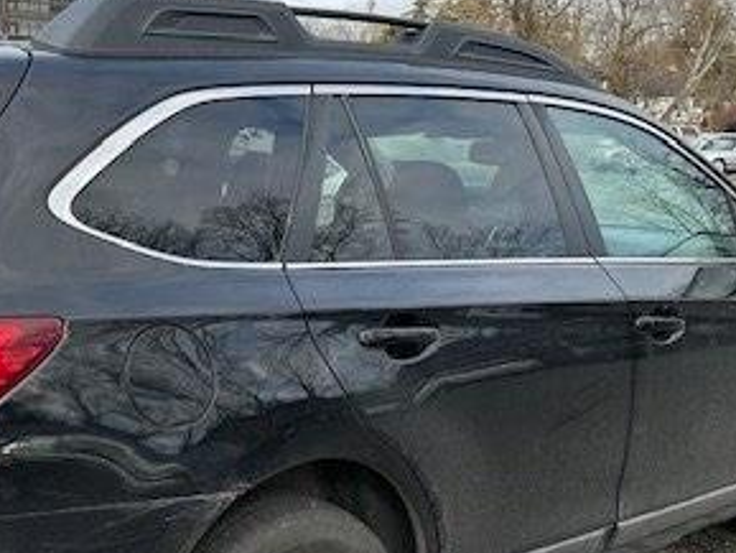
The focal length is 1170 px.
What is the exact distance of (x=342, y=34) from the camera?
3.58m

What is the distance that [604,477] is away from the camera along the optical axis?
3.27 m

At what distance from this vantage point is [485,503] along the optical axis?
289 centimetres

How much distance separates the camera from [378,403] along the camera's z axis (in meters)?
2.54

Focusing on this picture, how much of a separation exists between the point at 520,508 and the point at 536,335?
44 cm

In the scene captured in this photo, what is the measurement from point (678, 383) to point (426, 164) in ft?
3.51

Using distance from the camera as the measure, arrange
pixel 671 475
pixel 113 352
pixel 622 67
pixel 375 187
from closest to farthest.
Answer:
pixel 113 352 < pixel 375 187 < pixel 671 475 < pixel 622 67

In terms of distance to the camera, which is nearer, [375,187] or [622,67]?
[375,187]

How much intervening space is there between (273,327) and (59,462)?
553 millimetres

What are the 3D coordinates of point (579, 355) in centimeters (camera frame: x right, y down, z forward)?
(54, 21, 310)

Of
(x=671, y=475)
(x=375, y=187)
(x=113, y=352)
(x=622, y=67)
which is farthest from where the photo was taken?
(x=622, y=67)

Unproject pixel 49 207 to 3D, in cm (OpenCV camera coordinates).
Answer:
(-59, -13, 214)

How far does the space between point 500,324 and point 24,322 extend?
4.13ft

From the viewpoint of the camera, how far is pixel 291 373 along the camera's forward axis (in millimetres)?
2371

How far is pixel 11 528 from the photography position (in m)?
1.96

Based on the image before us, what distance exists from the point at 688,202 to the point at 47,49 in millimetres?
2218

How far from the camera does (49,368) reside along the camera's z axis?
2.01m

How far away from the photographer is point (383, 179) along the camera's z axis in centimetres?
283

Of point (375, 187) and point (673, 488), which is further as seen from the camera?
point (673, 488)

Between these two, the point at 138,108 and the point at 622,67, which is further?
the point at 622,67

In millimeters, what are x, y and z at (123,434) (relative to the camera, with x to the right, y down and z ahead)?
(-447, 289, 2092)

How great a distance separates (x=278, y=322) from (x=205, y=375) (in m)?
0.23

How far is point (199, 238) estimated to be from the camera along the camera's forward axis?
93.7 inches
